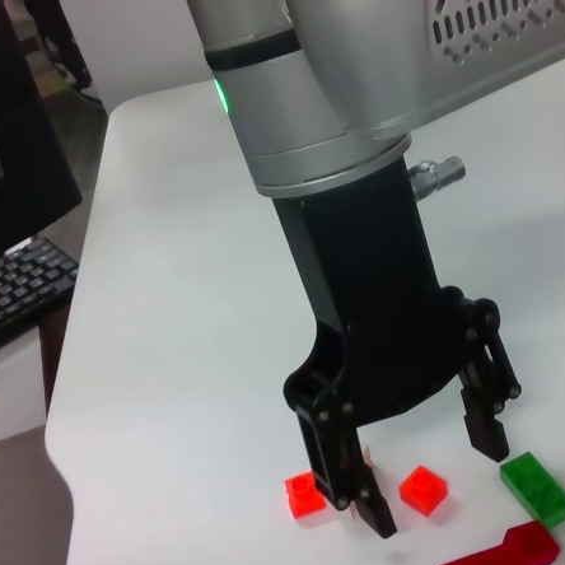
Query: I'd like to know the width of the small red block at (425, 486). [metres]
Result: about 0.019 m
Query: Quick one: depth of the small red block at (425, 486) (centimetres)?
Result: about 34.0 cm
